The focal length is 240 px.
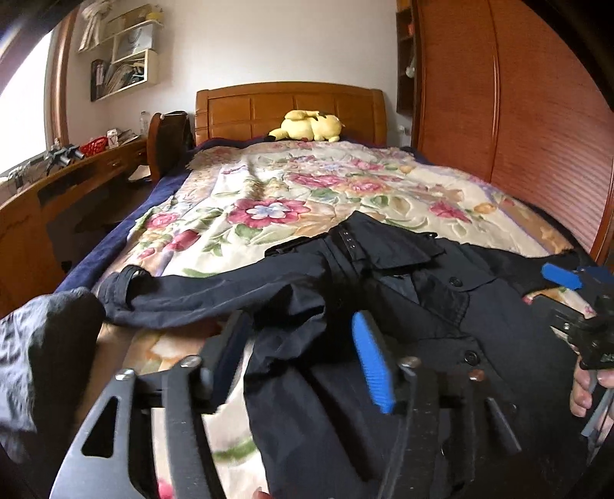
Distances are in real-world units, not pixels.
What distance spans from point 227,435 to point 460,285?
38.4cm

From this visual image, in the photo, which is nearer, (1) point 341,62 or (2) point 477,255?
(2) point 477,255

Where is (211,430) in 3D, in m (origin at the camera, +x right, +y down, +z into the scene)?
(-0.084, 0.160, 0.166)

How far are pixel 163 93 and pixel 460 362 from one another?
207.9cm

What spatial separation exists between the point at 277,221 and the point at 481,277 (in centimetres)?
43.5

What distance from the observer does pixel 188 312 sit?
24.3 centimetres

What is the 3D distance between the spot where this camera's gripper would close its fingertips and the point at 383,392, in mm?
70

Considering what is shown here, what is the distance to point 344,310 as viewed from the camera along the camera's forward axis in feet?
0.928

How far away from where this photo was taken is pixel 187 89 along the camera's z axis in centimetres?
126.0

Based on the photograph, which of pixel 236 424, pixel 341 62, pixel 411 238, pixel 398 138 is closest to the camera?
pixel 236 424

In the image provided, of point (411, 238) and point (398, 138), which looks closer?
point (411, 238)

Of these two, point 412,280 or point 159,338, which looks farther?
point 412,280

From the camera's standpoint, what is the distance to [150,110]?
4.159 ft

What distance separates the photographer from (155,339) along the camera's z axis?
0.250m

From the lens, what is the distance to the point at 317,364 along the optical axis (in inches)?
8.67

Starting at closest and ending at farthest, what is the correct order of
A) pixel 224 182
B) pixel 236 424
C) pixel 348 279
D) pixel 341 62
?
pixel 236 424 → pixel 348 279 → pixel 224 182 → pixel 341 62

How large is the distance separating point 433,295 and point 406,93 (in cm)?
182.9

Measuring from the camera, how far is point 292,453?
0.142 meters

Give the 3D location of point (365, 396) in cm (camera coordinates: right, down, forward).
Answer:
(6.0, 12.8, 18.8)

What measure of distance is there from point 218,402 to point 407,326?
0.258 metres

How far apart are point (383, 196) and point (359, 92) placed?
131.5 centimetres

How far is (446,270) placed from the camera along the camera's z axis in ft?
1.164

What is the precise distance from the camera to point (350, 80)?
140.8cm

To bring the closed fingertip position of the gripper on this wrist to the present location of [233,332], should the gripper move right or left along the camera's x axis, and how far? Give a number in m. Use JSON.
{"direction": "left", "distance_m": 0.028}

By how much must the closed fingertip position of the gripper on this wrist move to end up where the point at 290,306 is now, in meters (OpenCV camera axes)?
(-0.010, 0.011, 0.090)

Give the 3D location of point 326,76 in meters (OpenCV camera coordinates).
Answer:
(0.185, -1.347, 1.377)

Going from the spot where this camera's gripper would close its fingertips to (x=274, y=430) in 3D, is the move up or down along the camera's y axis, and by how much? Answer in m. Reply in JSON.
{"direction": "down", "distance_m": 0.112}
